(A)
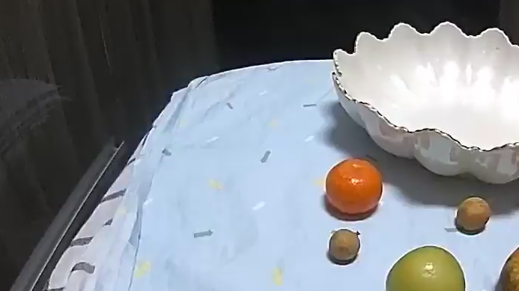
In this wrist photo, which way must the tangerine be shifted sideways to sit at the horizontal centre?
left
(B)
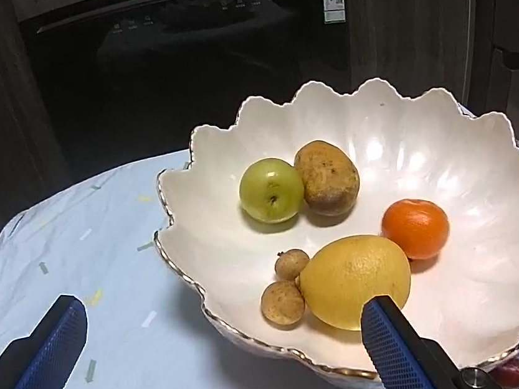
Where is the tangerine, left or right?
right
